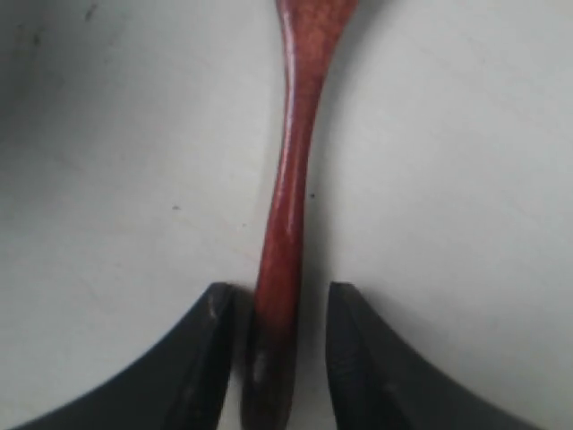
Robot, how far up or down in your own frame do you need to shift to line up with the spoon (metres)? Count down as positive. -0.073
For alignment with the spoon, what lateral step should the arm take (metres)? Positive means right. 0.008
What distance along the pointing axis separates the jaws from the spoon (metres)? 0.014
